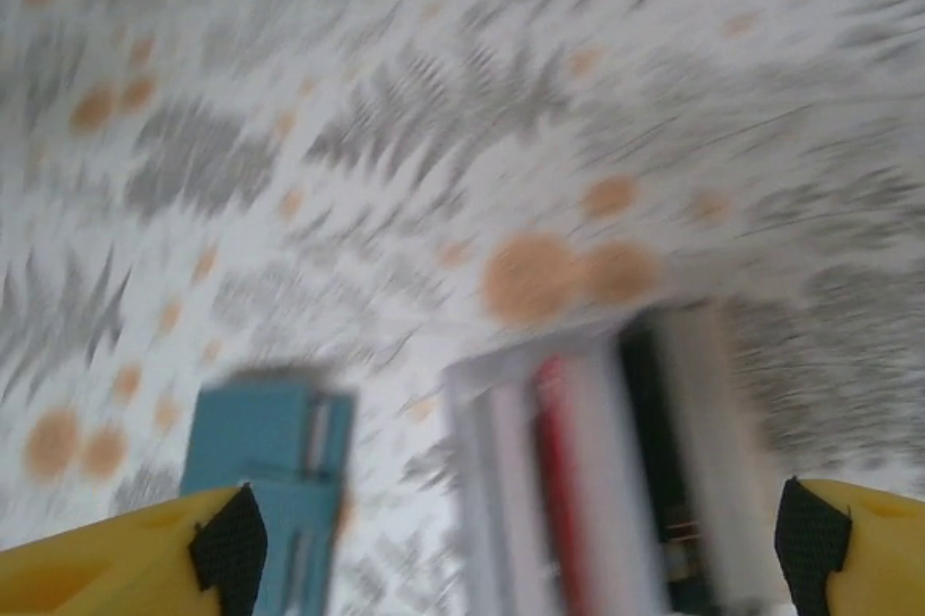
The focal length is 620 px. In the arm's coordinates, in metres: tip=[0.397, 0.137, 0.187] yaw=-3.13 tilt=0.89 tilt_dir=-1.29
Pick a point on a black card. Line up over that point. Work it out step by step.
Black card: pixel (651, 443)
Where the gripper would land: (627, 525)
Gap right in the image ≈ 0.009 m
Gap up in the image ≈ 0.022 m
Image right, in the arm's axes = (cos(yaw), sin(yaw)) = (cos(-3.13), sin(-3.13)) = (-1.000, -0.012)
Image up, in the arm's axes = (-sin(yaw), cos(yaw)) = (0.012, -1.000)
Move = gap right · image right + gap up · image up = 0.009 · (-1.000, -0.012) + 0.022 · (0.012, -1.000) = (-0.009, -0.022) m
Goal = tip + move = (0.397, 0.137) + (-0.009, -0.022) = (0.388, 0.115) m
Distance to move = √((-0.009)² + (-0.022)²) = 0.024 m
Already lined up (within 0.02 m)? 0.024 ≥ 0.02, so no
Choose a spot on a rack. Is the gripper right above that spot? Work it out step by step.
Rack: pixel (480, 532)
Where the gripper would land: (627, 525)
Gap right in the image ≈ -0.065 m
Gap up in the image ≈ 0.000 m
Image right, in the arm's axes = (cos(yaw), sin(yaw)) = (cos(-3.13), sin(-3.13)) = (-1.000, -0.012)
Image up, in the arm's axes = (-sin(yaw), cos(yaw)) = (0.012, -1.000)
Move = gap right · image right + gap up · image up = -0.065 · (-1.000, -0.012) + 0.000 · (0.012, -1.000) = (0.065, 0.001) m
Goal = tip + move = (0.397, 0.137) + (0.065, 0.001) = (0.462, 0.138) m
Distance to move = √(0.065² + 0.001²) = 0.065 m
Lined up (within 0.02 m)? 0.065 ≥ 0.02, so no
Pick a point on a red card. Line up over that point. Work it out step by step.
Red card: pixel (558, 491)
Where the gripper would land: (627, 525)
Gap right in the image ≈ -0.024 m
Gap up in the image ≈ 0.011 m
Image right, in the arm's axes = (cos(yaw), sin(yaw)) = (cos(-3.13), sin(-3.13)) = (-1.000, -0.012)
Image up, in the arm's axes = (-sin(yaw), cos(yaw)) = (0.012, -1.000)
Move = gap right · image right + gap up · image up = -0.024 · (-1.000, -0.012) + 0.011 · (0.012, -1.000) = (0.024, -0.011) m
Goal = tip + move = (0.397, 0.137) + (0.024, -0.011) = (0.421, 0.126) m
Distance to move = √(0.024² + (-0.011)²) = 0.026 m
Already lined up (within 0.02 m)? 0.026 ≥ 0.02, so no
